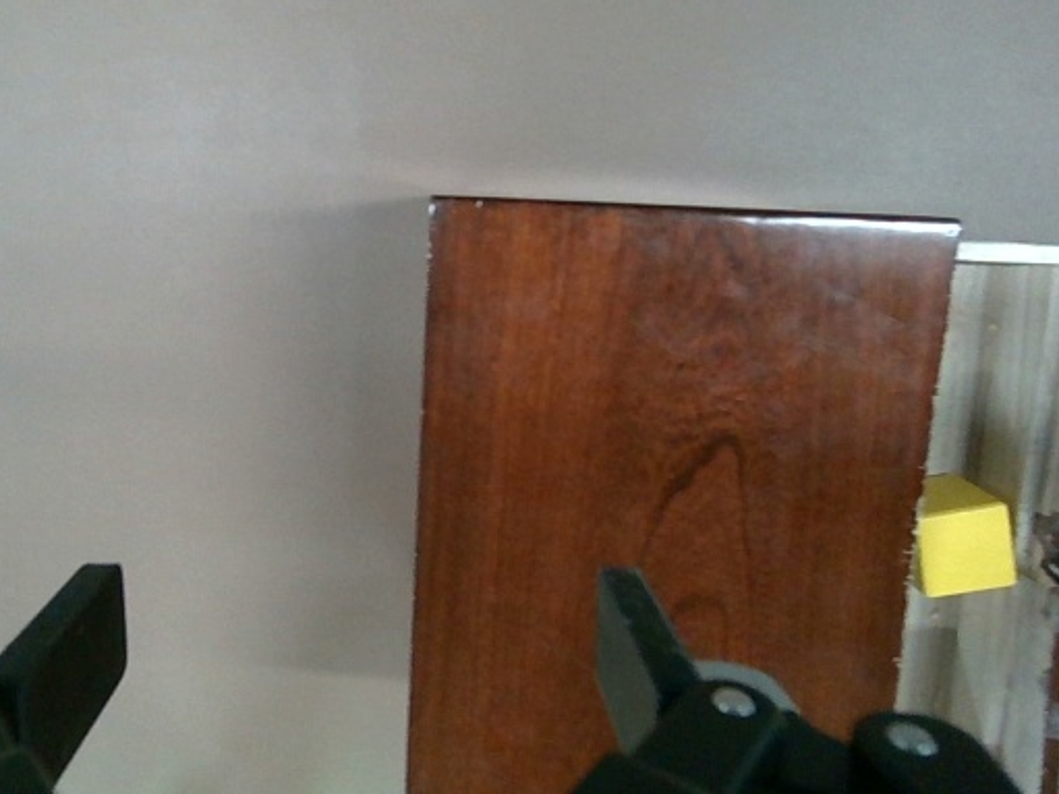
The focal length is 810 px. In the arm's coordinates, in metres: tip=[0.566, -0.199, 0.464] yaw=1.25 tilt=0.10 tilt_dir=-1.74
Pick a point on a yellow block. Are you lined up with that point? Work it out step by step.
Yellow block: at (964, 519)
Spot straight below the gripper: (442, 372)
Offset right in the picture ≈ 0.285 m
Offset up in the picture ≈ -0.091 m
Picture right, in the arm's axes = (cos(yaw), sin(yaw)) = (cos(1.25), sin(1.25)) = (0.315, 0.949)
Picture up, in the arm's axes = (-sin(yaw), cos(yaw)) = (-0.949, 0.315)
Move = offset right × picture right + offset up × picture up = 0.285 × (0.315, 0.949) + (-0.091) × (-0.949, 0.315) = (0.176, 0.242) m
Target = tip + move = (0.566, -0.199) + (0.176, 0.242) = (0.742, 0.043) m
Distance to move = √(0.176² + 0.242²) = 0.299 m
Lined up (within 0.02 m)? 0.299 ≥ 0.02, so no
